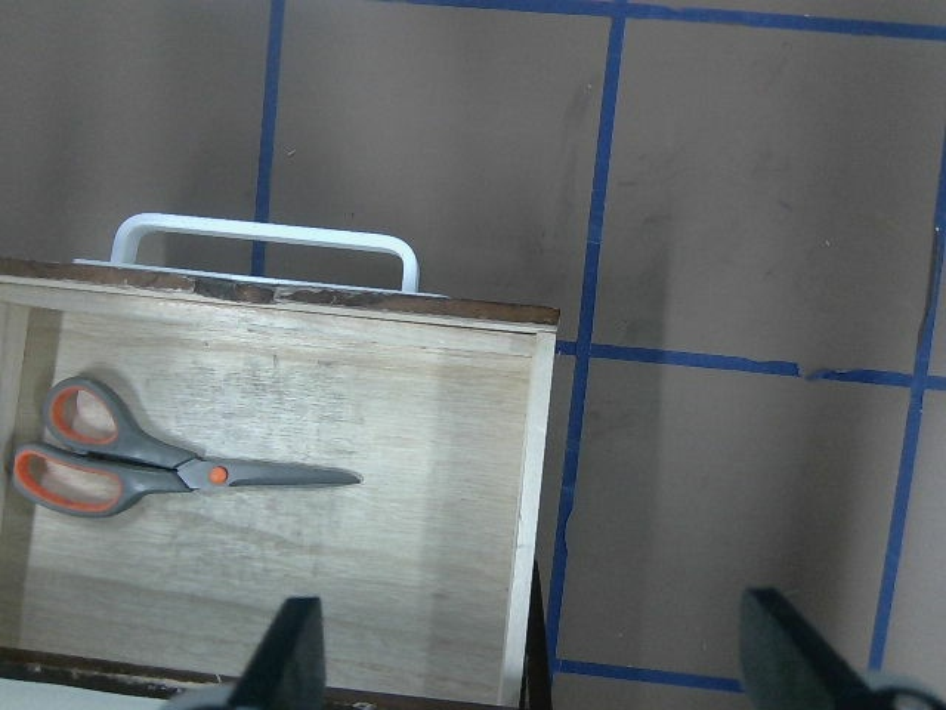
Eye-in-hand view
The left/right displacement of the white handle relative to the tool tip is 19.8cm to the left.
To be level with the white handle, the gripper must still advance 22.8cm.
